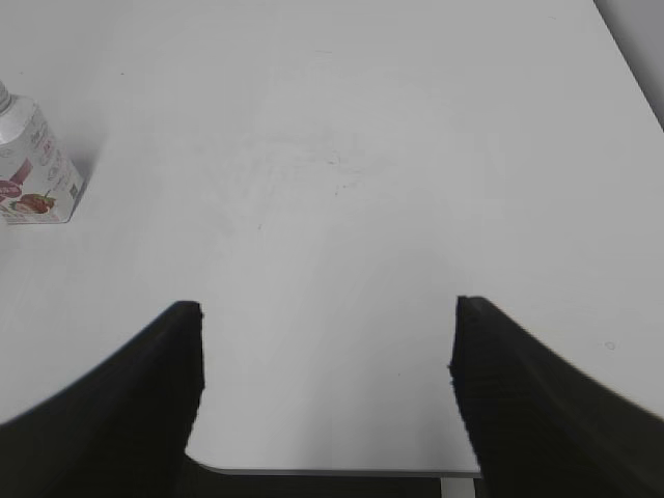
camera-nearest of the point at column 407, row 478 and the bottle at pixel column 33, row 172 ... the point at column 407, row 478
